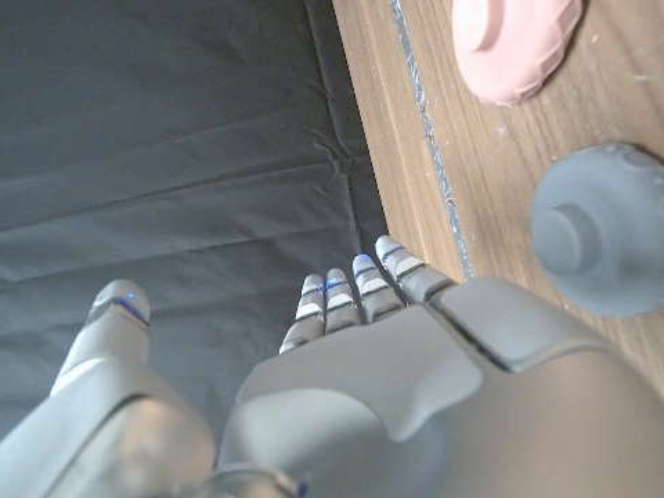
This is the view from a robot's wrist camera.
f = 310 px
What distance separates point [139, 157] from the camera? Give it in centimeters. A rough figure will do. 53
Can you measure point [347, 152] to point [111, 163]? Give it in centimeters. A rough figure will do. 40
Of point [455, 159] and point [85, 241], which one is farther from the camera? point [85, 241]
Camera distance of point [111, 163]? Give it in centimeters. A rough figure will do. 53
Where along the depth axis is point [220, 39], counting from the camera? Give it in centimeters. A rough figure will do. 56
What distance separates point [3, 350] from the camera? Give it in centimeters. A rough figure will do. 47
